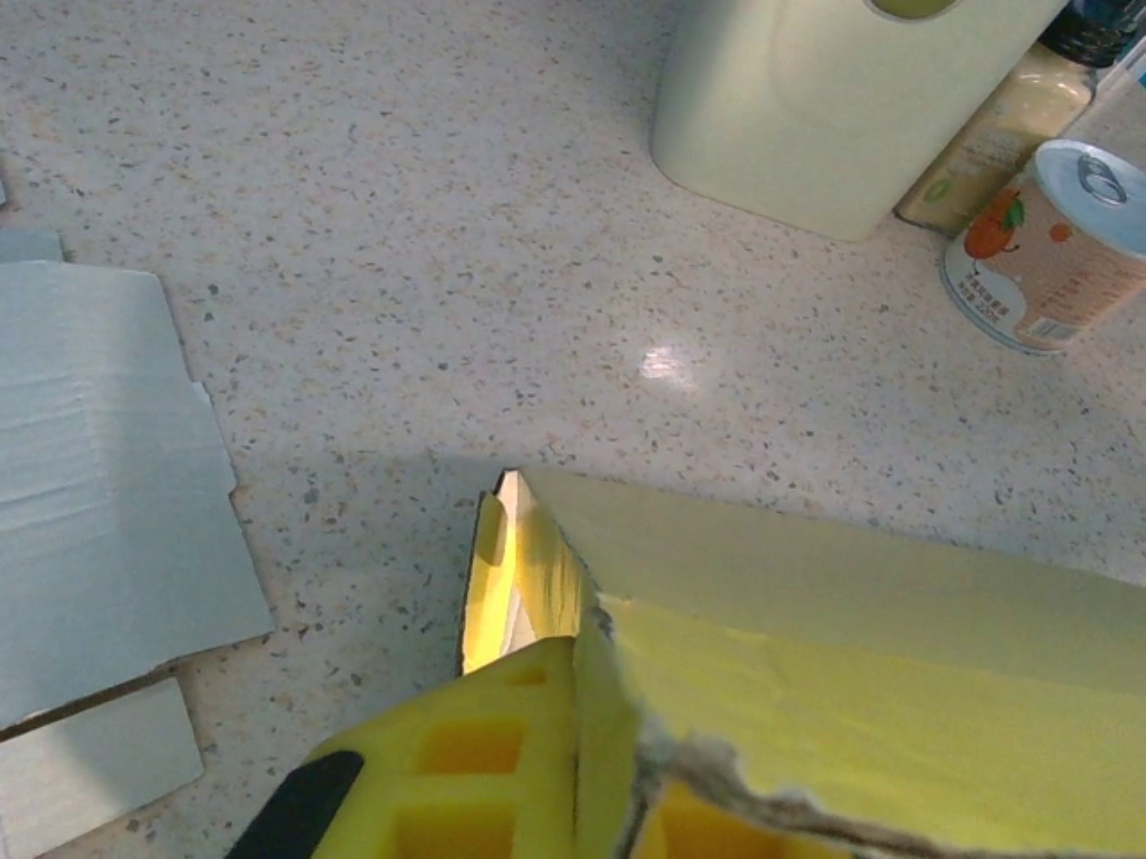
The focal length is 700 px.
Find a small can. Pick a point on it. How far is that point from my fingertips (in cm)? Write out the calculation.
Where the fingertips would meet: pixel (582, 684), depth ≈ 9.3 cm
Small can: pixel (1048, 260), depth ≈ 29.3 cm
Forward = object depth − fingertip depth = 29.3 − 9.3 = 20.0 cm
Right of the fingertips ≈ 20.0 cm
Down from the fingertips ≈ -10.6 cm
Straight-line distance = √(forward² + right² + down²) = √(20.0² + 20.0² + (-10.6)²) = 30.2 cm
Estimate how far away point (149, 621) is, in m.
0.163
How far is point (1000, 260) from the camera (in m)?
0.309
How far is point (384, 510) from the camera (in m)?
0.205
